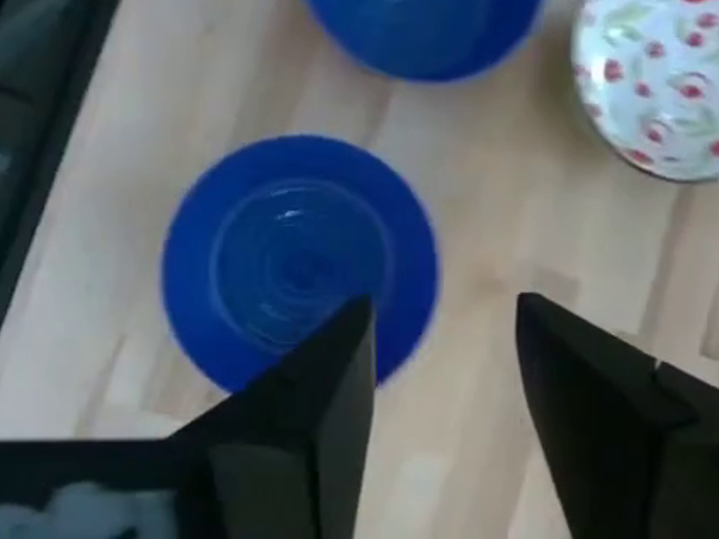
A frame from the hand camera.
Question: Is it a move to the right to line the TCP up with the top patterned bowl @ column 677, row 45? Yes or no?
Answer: yes

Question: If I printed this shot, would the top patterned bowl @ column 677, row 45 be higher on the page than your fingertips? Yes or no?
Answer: yes

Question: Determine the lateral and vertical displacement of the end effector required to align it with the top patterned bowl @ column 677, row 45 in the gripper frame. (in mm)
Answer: 141 mm right; 47 mm up

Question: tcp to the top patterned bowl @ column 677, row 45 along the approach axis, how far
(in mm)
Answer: 231 mm

